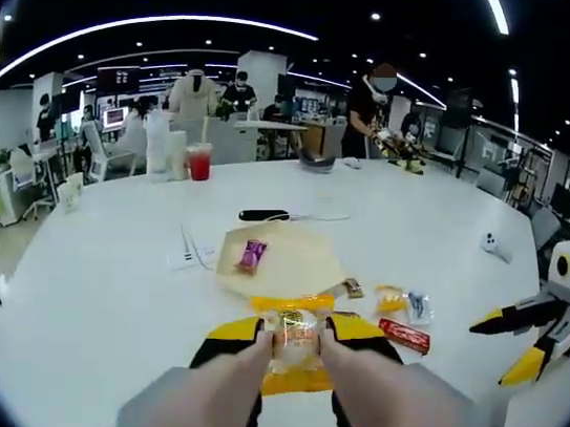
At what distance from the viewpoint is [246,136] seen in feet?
8.725

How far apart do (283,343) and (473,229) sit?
82.6 cm

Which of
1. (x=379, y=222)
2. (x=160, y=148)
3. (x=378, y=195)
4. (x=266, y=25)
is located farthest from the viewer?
(x=266, y=25)

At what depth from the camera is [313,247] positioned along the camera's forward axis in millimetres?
410

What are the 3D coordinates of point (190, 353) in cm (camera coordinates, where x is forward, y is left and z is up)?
(21.3, 11.6, -16.9)

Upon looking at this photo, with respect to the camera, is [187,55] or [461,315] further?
[187,55]

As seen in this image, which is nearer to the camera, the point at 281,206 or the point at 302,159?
the point at 281,206

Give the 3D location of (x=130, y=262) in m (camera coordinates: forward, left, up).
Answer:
(0.333, 0.288, -0.092)

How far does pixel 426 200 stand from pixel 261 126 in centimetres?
250.0

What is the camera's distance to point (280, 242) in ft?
1.402

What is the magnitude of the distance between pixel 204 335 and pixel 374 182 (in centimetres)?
88.5

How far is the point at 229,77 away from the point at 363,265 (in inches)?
254.36

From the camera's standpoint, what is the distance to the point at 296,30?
3.009 meters

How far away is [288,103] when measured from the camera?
3.601 meters

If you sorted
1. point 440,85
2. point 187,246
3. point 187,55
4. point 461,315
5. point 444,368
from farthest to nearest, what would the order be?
point 187,55 → point 440,85 → point 187,246 → point 461,315 → point 444,368

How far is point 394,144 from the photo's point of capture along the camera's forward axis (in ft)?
4.344

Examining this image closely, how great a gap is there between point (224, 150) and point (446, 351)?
1.546m

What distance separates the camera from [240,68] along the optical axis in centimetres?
471.2

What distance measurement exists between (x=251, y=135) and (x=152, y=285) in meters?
2.635

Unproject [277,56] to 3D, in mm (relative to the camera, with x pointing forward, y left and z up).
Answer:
(4693, 218, 4076)

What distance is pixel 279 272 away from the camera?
35.9cm

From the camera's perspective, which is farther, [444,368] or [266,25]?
[266,25]

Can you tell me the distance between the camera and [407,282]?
13.98 inches
